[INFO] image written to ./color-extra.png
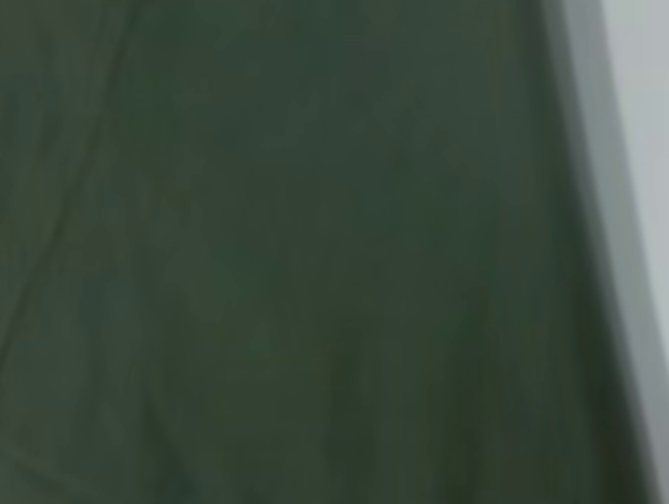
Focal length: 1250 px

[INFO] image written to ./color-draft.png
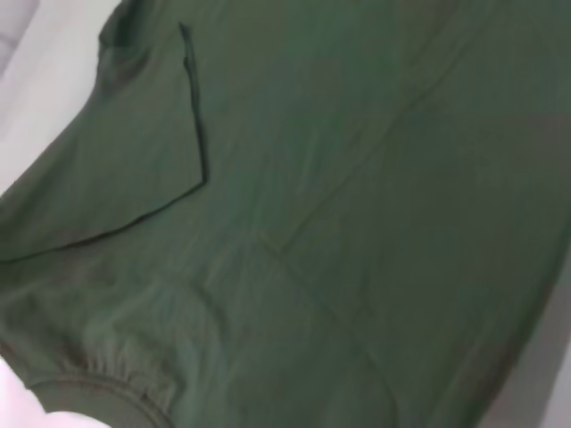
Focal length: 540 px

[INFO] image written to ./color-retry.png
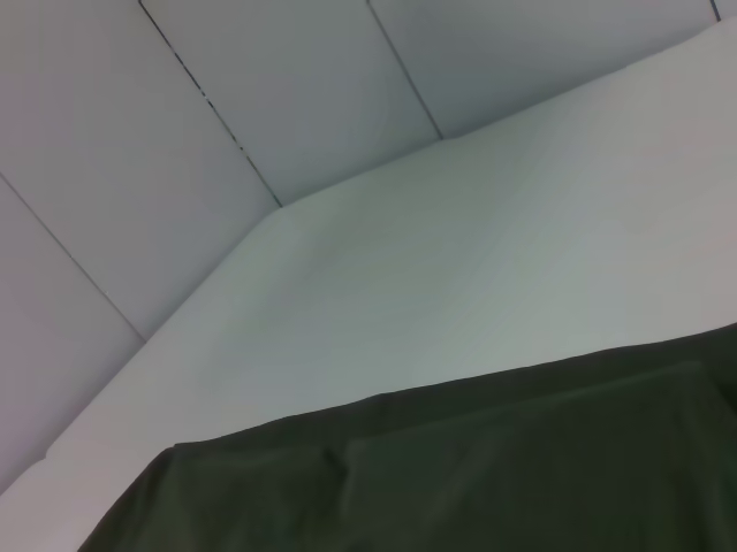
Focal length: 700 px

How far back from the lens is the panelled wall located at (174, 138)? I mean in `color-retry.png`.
About 1150 mm
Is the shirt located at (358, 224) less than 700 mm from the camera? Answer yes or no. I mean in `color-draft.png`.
Yes
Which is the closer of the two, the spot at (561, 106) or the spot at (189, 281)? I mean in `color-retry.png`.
The spot at (561, 106)
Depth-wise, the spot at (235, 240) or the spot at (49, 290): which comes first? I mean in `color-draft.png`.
The spot at (235, 240)
